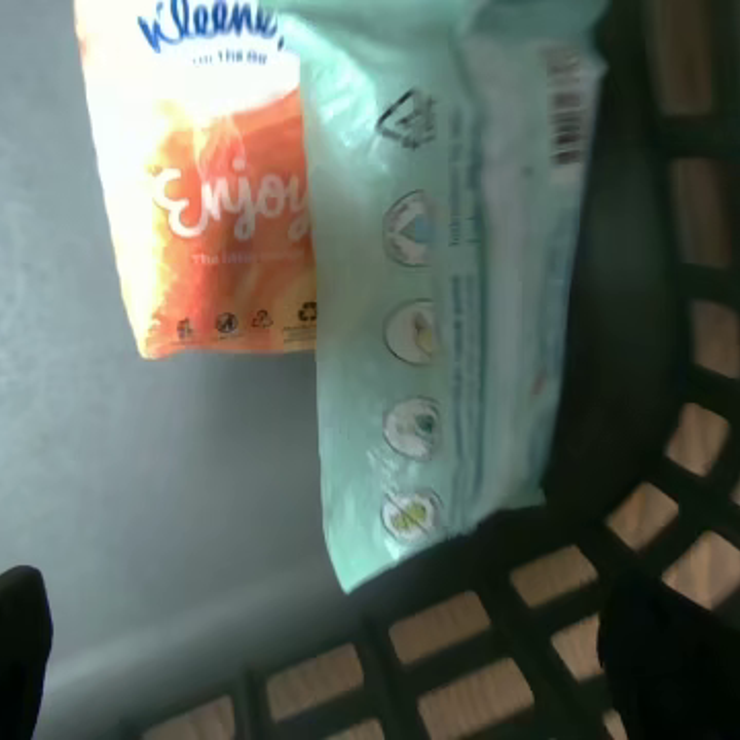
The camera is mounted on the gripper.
If the red-orange packet located at x=190, y=68 were moved slightly leftward in the frame, would it get farther from the pale green packet located at x=451, y=83 in the image?
yes

Of the pale green packet located at x=451, y=83 and the red-orange packet located at x=190, y=68, how many sit further right in the photo than the red-orange packet located at x=190, y=68: none or one?
one

